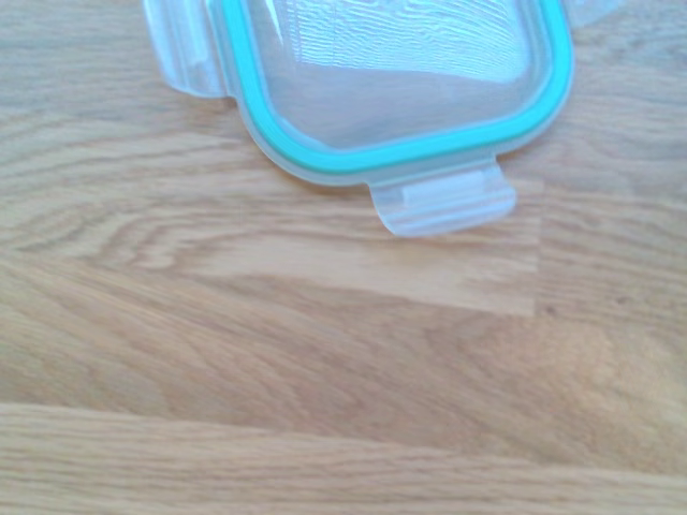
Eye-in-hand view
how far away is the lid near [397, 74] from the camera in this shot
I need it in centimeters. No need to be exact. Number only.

25

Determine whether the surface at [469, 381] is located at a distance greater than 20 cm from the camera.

yes

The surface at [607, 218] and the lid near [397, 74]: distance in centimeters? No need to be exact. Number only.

10

